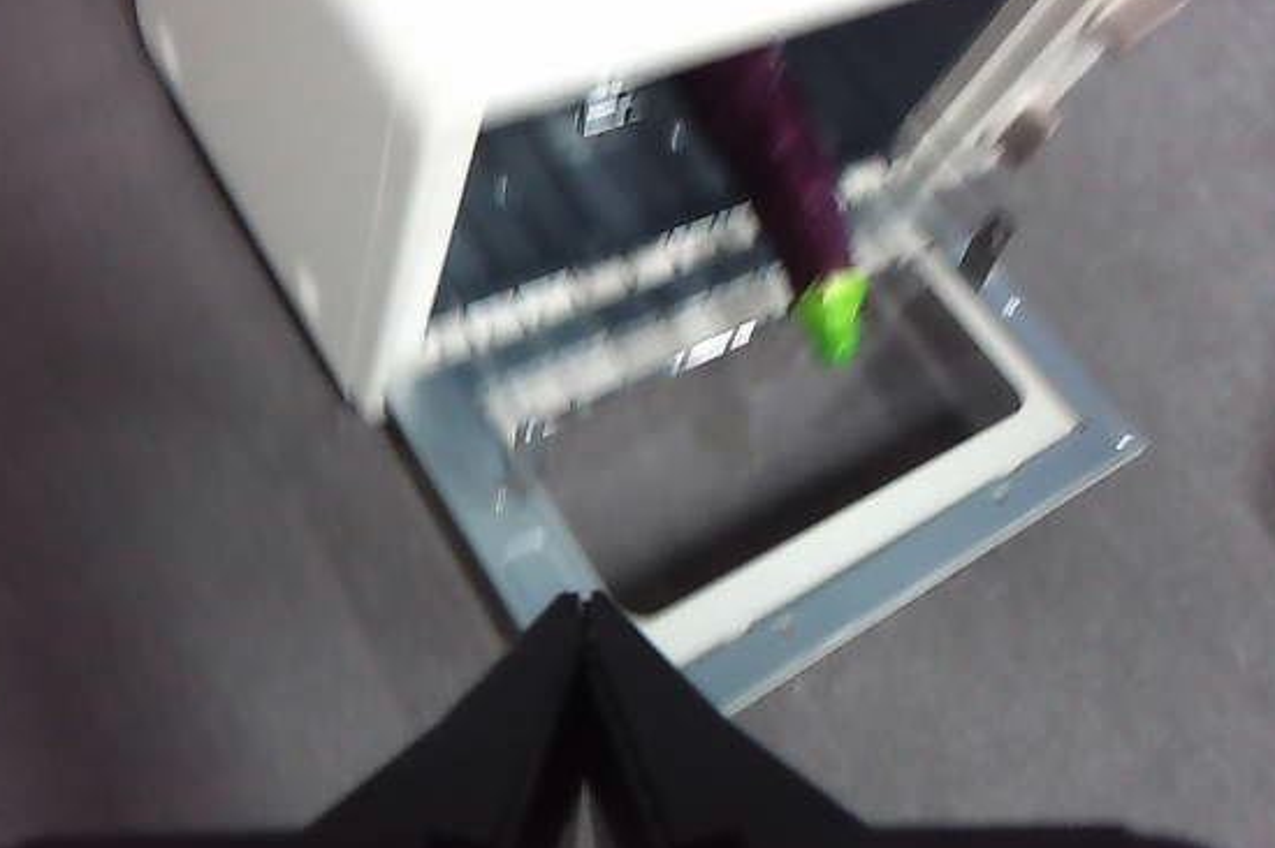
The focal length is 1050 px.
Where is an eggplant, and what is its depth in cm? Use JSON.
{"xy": [793, 161], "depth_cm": 39.2}
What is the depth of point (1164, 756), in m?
0.456
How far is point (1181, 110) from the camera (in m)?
0.662
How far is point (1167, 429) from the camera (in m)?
0.540
